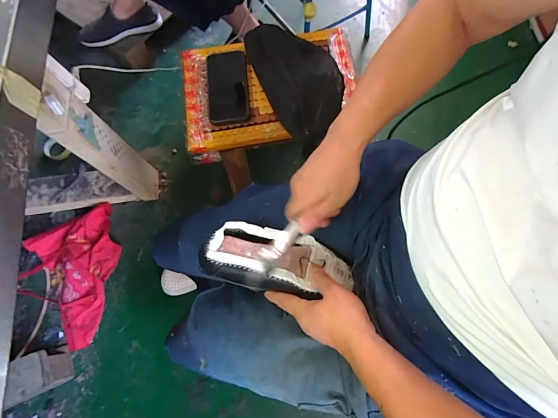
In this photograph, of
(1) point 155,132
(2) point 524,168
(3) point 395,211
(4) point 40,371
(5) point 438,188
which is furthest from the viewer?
(1) point 155,132

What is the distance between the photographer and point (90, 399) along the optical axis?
0.943 m

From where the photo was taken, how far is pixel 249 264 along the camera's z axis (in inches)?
17.47

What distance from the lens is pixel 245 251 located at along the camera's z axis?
1.501 feet

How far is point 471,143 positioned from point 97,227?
106.5 cm

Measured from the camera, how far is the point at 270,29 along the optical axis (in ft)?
2.242

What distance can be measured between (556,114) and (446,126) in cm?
64.6

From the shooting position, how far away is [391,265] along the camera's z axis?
39.5cm

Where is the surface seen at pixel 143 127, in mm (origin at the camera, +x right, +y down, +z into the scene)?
(-482, -292, 1215)

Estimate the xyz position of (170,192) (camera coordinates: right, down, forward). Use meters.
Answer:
(-0.352, -0.055, 1.107)

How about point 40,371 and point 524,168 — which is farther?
point 40,371

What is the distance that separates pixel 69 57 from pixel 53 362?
3.540 feet

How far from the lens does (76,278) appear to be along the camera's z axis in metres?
1.029

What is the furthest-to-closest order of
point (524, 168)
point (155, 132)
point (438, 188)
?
point (155, 132) → point (438, 188) → point (524, 168)

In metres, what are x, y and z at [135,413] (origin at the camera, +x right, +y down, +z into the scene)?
(-0.387, 0.557, 0.922)

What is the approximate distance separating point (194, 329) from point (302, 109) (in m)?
0.403

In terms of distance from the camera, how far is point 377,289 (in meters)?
0.405

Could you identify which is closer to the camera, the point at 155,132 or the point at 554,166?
the point at 554,166

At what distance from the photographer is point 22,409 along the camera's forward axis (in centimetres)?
94.3

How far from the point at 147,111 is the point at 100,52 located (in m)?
0.306

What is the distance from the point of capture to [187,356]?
531 millimetres

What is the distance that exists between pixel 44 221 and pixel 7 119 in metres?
0.879

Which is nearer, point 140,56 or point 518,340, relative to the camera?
point 518,340
